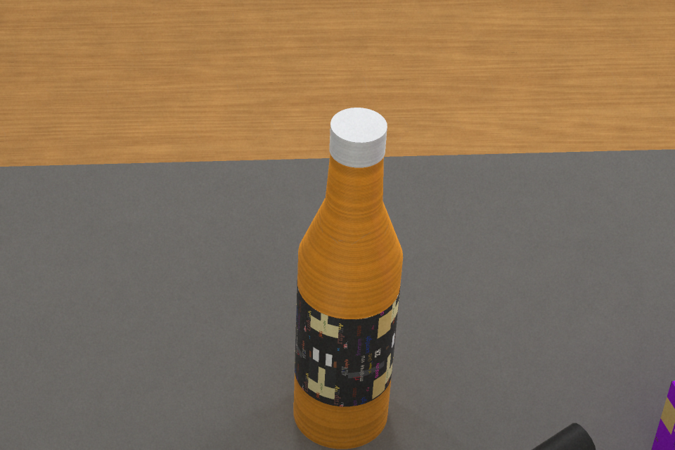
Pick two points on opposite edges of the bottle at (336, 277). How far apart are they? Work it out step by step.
Real span ≈ 5.9 cm
Opposite edges: (297, 276), (400, 280)
Span in the image = sqrt((400 - 297)^2 + (280 - 276)^2) = 103 px
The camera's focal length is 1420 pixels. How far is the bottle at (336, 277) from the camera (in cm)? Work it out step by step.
Distance = focal length * real span / span in the image = 1420 * 5.9 / 103 = 81.3 cm
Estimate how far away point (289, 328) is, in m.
0.96
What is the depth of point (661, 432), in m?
0.87
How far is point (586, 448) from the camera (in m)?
0.80
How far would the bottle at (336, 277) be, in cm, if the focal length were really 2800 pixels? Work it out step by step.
Distance = focal length * real span / span in the image = 2800 * 5.9 / 103 = 160.4 cm
